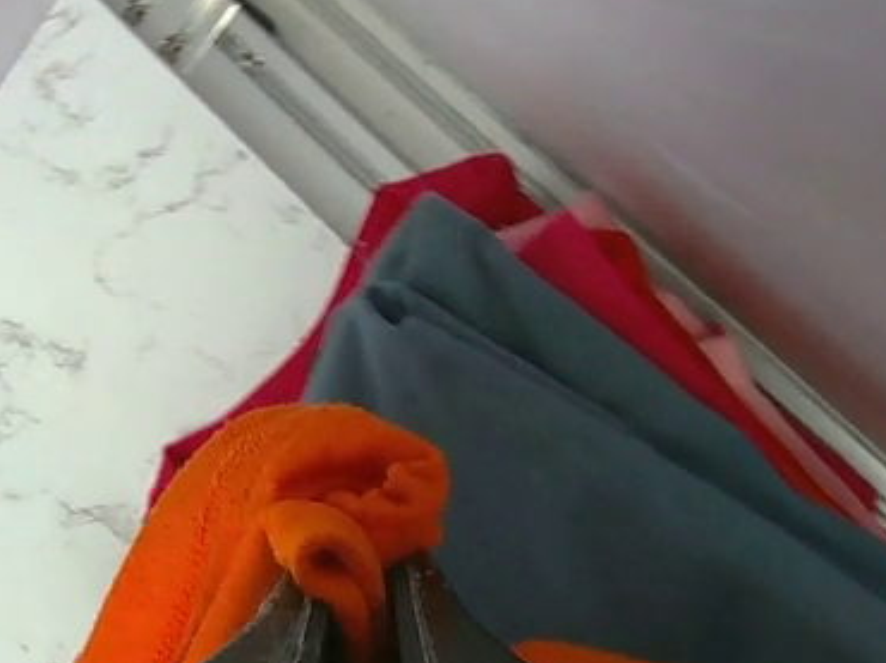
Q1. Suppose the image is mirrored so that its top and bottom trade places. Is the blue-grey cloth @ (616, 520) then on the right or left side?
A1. right

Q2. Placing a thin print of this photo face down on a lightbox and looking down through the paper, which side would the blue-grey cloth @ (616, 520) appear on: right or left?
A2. left

